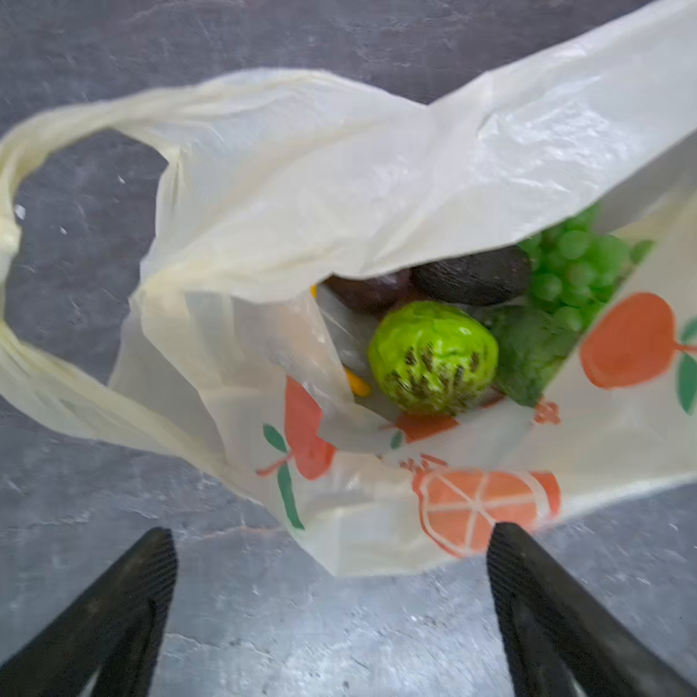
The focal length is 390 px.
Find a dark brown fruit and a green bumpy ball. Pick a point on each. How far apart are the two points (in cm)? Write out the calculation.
Dark brown fruit: at (374, 294), depth ≈ 26.4 cm
Green bumpy ball: at (432, 349), depth ≈ 21.5 cm
Gap in the image plane ≈ 4.3 cm
Depth gap = 26.4 - 21.5 = 4.9 cm
Straight-line distance = sqrt(gap in the image plane^2 + depth gap^2) = sqrt(4.3^2 + 4.9^2) = 6.5 cm
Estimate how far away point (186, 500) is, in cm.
24.2
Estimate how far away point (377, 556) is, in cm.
17.4
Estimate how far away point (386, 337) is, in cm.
23.2
